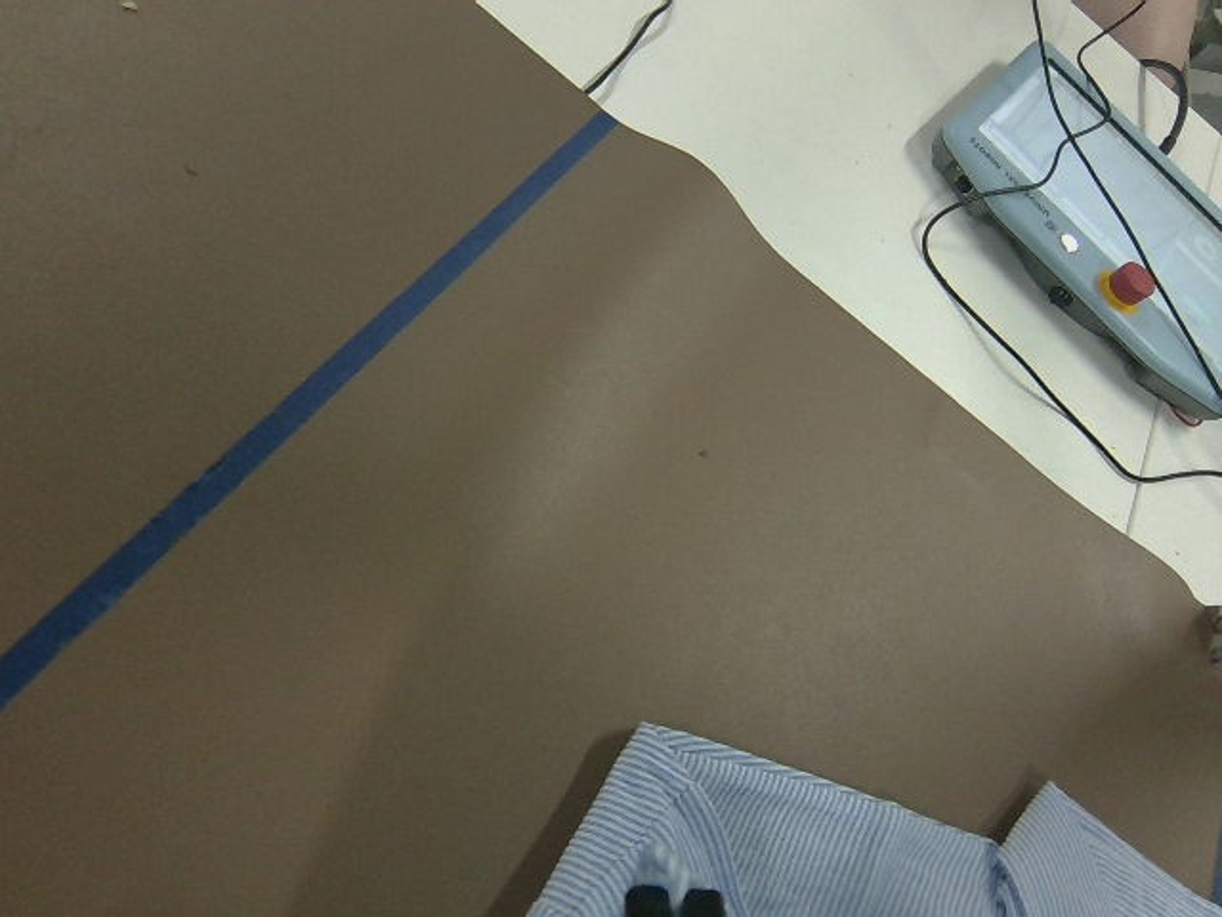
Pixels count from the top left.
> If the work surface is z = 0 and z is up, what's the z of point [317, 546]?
Roughly 0 mm.
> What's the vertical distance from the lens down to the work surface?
Roughly 271 mm.
